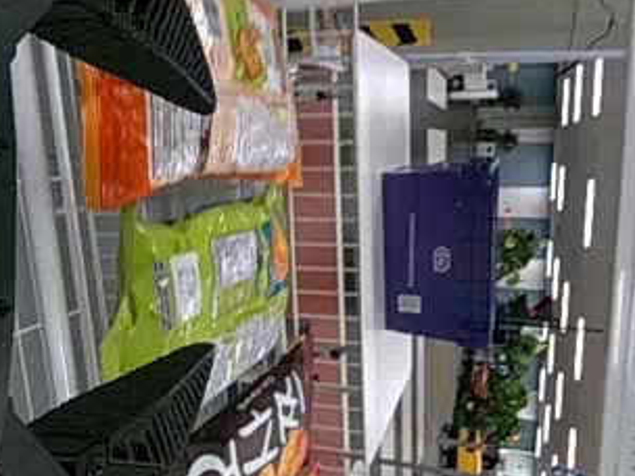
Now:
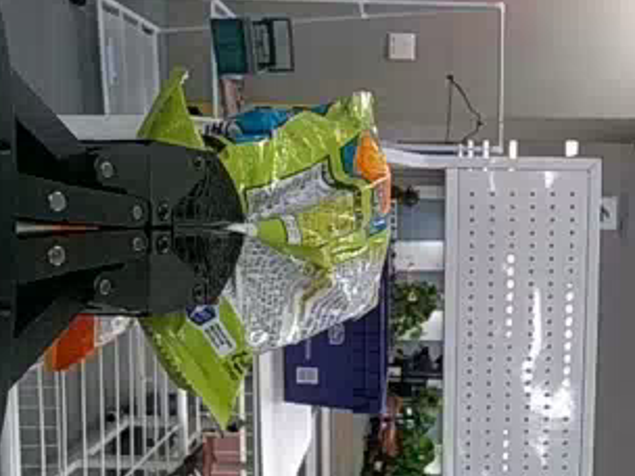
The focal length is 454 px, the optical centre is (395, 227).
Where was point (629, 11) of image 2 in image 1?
out of view
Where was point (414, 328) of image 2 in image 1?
[511, 275]
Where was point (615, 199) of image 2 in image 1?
out of view
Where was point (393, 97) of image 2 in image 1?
[506, 4]
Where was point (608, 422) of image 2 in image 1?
out of view
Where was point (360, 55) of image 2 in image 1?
out of view
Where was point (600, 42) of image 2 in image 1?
out of view
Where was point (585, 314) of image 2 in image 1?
out of view
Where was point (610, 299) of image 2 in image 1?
out of view
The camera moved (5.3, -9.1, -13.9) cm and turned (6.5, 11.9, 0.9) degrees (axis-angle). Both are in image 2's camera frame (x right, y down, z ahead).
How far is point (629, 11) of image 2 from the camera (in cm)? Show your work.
Same point in image 1: out of view, so can't triangulate
Estimated depth ≈ 208.5 cm
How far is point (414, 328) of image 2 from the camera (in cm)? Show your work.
Same point in image 1: (511, 275)
Lens distortion: small
Corrected for the turn = (511, 275) rotated by (-6.5, -11.9, -0.9) degrees = (417, 325)
Disparity in x = 417 - 414 = 3 px, too small to triangulate
Estimated depth ≈ 907.6 cm
